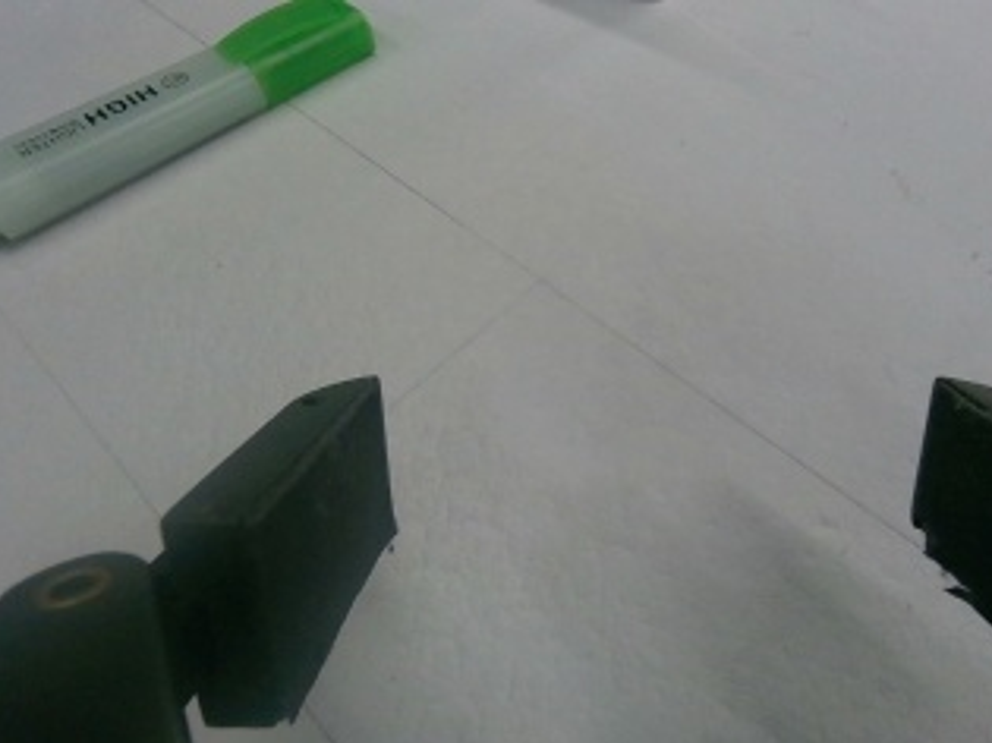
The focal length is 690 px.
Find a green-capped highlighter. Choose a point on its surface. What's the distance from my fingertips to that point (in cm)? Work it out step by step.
Where the fingertips would meet: pixel (645, 417), depth ≈ 11.2 cm
Green-capped highlighter: pixel (11, 187), depth ≈ 16.6 cm
Ahead = object depth − fingertip depth = 16.6 − 11.2 = 5.4 cm
Right of the fingertips ≈ -15.1 cm
Down from the fingertips ≈ -5.3 cm
Total distance = √(ahead² + right² + down²) = √(5.4² + (-15.1)² + (-5.3)²) = 16.9 cm
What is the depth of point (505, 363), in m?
0.152
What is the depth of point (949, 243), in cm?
16.8
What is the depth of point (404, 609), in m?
0.124
